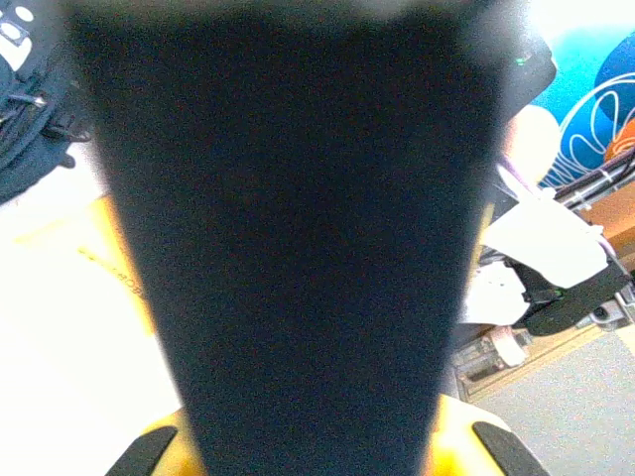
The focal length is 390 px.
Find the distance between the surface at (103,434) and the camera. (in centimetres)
31 centimetres

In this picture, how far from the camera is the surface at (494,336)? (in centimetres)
89 centimetres

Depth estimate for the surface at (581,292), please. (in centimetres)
40 centimetres

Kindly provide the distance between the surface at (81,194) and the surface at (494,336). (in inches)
34 inches

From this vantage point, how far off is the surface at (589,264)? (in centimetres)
38 centimetres

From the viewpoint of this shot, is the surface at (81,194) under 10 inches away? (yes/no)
No

